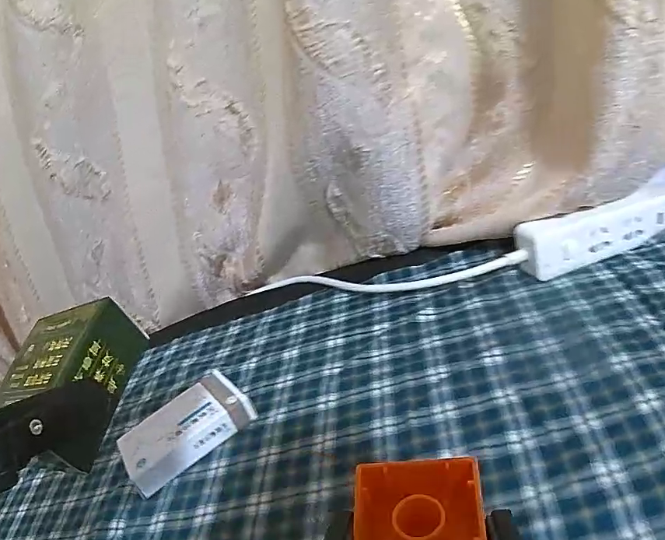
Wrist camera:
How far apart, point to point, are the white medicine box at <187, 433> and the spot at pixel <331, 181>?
~236 mm
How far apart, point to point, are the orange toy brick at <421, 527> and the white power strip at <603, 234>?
~350 mm
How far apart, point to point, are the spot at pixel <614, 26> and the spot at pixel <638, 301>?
~212 mm
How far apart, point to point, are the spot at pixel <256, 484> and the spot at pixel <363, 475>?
~181 mm
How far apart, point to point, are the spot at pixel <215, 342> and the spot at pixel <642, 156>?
~423 mm
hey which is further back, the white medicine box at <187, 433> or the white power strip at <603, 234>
the white power strip
